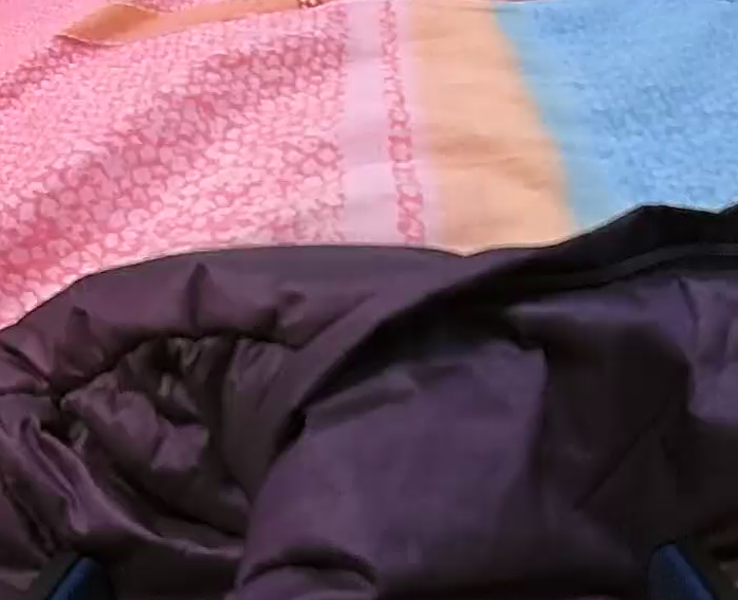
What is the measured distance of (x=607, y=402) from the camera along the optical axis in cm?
11.8

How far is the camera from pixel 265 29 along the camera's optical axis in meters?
0.306

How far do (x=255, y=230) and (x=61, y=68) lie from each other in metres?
0.207

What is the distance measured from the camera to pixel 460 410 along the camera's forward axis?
4.55 inches

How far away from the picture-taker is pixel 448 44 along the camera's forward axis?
276 millimetres

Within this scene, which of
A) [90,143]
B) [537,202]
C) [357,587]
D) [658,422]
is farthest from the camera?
[90,143]

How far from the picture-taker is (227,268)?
140 millimetres

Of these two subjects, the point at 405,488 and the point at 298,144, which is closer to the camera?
the point at 405,488

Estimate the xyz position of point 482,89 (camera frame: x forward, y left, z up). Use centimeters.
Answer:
(24.3, -4.4, 8.2)

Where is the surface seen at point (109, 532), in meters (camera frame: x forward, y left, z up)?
(0.111, 0.049, -0.043)

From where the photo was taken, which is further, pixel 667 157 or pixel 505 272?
pixel 667 157

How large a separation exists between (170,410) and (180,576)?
34mm

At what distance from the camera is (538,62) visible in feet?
0.850

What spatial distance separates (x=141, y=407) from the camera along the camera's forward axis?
0.127 metres

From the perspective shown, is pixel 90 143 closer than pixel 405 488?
No

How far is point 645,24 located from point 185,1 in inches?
10.33

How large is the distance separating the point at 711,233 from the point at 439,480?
0.099 m

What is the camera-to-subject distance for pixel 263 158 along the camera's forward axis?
0.220m

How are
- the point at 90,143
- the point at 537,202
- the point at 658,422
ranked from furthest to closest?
the point at 90,143 > the point at 537,202 > the point at 658,422

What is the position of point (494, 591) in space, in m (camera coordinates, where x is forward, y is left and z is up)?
(0.102, -0.021, -0.049)

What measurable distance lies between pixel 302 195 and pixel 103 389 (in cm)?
9.6

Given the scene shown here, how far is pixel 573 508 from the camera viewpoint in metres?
0.112
